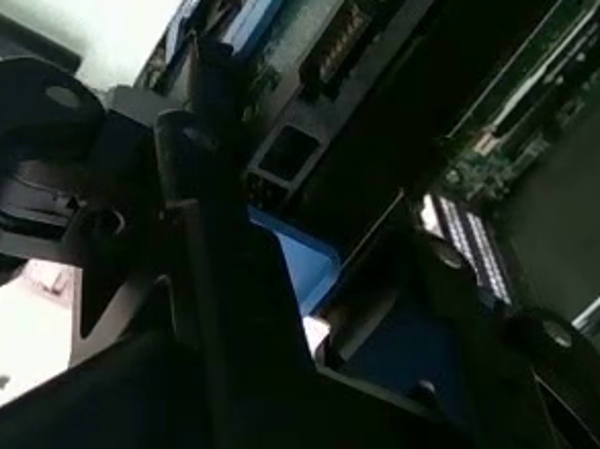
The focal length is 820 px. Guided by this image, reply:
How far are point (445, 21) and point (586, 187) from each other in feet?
1.212

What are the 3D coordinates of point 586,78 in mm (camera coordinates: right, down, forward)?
(167, -86, 486)

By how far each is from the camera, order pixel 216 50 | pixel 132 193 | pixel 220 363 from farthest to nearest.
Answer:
1. pixel 216 50
2. pixel 132 193
3. pixel 220 363

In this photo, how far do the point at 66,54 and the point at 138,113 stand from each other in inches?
8.60

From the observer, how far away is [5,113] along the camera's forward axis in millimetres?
96

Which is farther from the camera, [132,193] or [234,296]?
[132,193]

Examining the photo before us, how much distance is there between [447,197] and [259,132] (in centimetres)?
41.4

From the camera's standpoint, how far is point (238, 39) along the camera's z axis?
14.8 cm

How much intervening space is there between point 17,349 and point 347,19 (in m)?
0.584

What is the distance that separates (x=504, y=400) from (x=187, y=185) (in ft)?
0.146

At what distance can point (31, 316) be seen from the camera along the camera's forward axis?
61.6cm

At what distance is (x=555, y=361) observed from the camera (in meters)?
0.115

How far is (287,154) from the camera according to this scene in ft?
0.399

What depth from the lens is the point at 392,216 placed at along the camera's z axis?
128 mm

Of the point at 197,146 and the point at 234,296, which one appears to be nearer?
the point at 234,296

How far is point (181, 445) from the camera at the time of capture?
0.073 metres

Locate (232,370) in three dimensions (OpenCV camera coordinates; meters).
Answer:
(-0.006, 0.013, 0.076)

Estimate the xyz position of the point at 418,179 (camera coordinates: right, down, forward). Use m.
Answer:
(0.018, -0.007, 0.125)

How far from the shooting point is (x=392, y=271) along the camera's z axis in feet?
0.406

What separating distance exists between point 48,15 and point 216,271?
25.6 cm

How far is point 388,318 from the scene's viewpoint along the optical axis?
0.119 meters

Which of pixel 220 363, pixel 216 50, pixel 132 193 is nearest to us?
pixel 220 363
